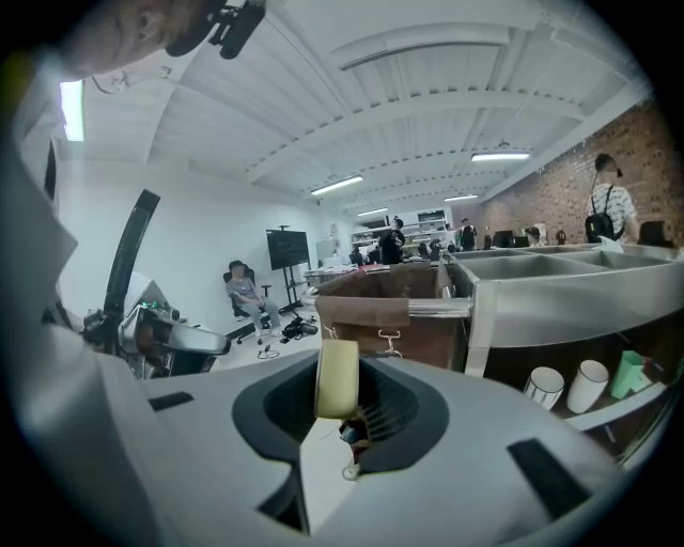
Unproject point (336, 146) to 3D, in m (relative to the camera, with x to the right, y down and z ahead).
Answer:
(-0.083, -2.057, 2.318)

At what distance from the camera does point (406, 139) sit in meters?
2.149

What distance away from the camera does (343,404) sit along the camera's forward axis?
7.1 cm

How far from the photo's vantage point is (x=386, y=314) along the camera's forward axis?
0.682ft

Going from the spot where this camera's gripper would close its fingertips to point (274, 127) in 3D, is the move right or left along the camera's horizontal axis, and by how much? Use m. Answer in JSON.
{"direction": "left", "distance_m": 0.899}

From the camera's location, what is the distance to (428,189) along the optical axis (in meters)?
3.888

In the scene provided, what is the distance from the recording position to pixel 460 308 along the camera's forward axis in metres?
0.159

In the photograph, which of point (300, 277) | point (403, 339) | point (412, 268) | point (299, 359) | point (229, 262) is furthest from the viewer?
point (300, 277)

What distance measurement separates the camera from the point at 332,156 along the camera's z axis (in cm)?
258.3

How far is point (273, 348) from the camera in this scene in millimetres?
2097

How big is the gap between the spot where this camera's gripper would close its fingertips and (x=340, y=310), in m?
0.146

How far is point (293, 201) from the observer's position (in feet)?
12.464

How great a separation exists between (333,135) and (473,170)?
3518mm

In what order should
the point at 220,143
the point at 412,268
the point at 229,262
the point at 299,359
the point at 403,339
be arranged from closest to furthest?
the point at 299,359, the point at 403,339, the point at 412,268, the point at 220,143, the point at 229,262

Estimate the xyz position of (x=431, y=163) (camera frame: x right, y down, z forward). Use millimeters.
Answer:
(1951, -2282, 2847)

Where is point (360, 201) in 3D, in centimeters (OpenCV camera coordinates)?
(59.7, -207.2, 466.2)

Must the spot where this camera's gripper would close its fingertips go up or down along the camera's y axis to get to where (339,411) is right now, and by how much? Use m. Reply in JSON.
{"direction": "down", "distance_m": 0.023}

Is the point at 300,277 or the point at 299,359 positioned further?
the point at 300,277

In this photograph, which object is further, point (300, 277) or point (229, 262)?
point (300, 277)

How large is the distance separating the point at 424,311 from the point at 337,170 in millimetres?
3597

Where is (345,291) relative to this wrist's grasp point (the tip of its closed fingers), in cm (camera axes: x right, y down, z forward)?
(2.1, 1.4, 38.1)

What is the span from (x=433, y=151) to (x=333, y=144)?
1905 millimetres

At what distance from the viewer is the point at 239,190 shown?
2.674 meters

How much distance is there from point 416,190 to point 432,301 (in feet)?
15.994

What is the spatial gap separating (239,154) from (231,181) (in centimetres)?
72.8

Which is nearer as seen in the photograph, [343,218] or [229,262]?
[229,262]

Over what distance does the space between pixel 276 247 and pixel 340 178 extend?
2.117 meters
